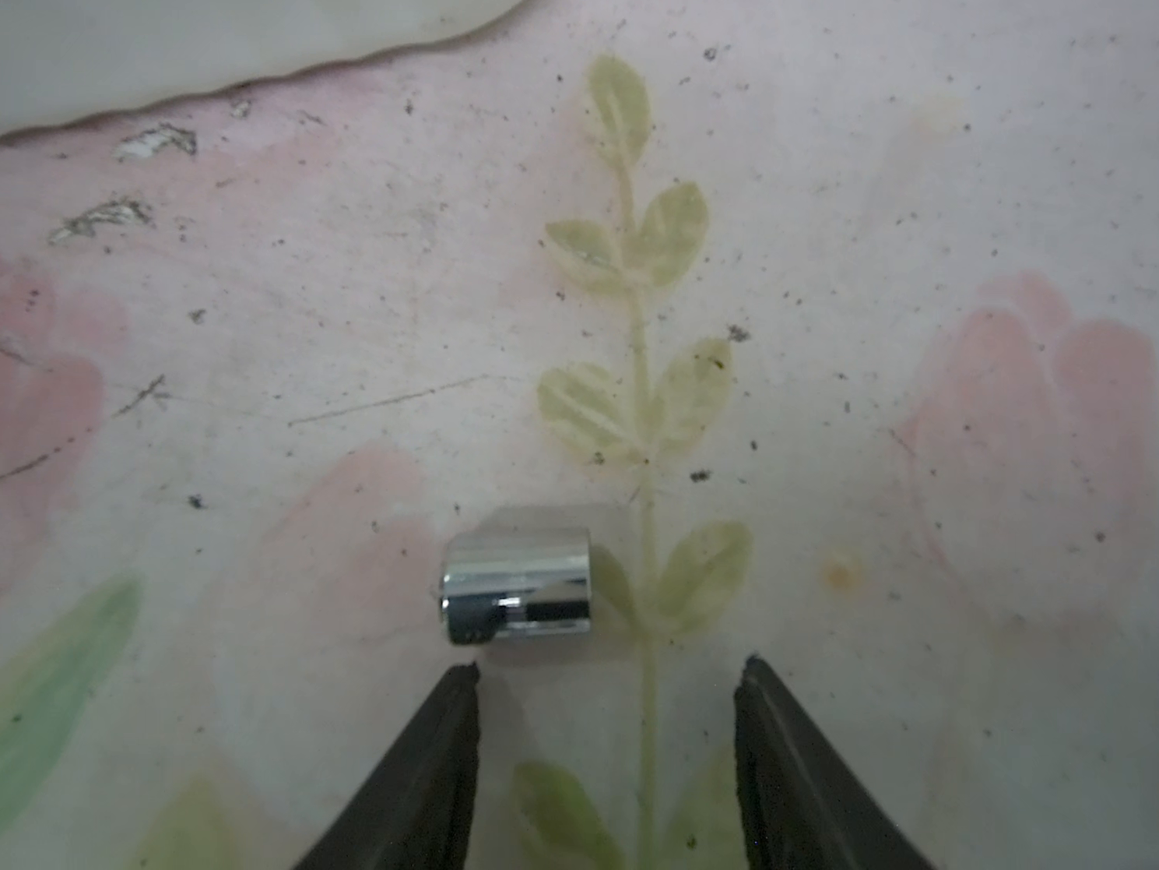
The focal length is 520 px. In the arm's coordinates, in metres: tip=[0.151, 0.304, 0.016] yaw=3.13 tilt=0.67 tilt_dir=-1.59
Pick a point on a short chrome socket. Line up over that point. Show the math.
Short chrome socket: pixel (516, 586)
Going straight down, the gripper lands at: (604, 684)
Gap right in the image ≈ -0.016 m
Gap up in the image ≈ 0.018 m
Image right, in the arm's axes = (cos(yaw), sin(yaw)) = (cos(3.13), sin(3.13)) = (-1.000, 0.012)
Image up, in the arm's axes = (-sin(yaw), cos(yaw)) = (-0.012, -1.000)
Move = gap right · image right + gap up · image up = -0.016 · (-1.000, 0.012) + 0.018 · (-0.012, -1.000) = (0.016, -0.018) m
Goal = tip + move = (0.151, 0.304) + (0.016, -0.018) = (0.167, 0.286) m
Distance to move = √(0.016² + (-0.018)²) = 0.024 m
Lined up before moving (within 0.02 m)? 0.024 ≥ 0.02, so no
